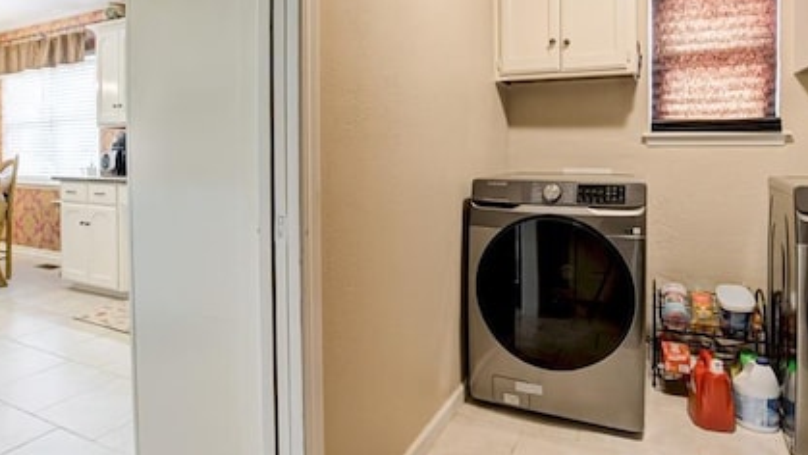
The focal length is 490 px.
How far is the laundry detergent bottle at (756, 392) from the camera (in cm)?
184.0
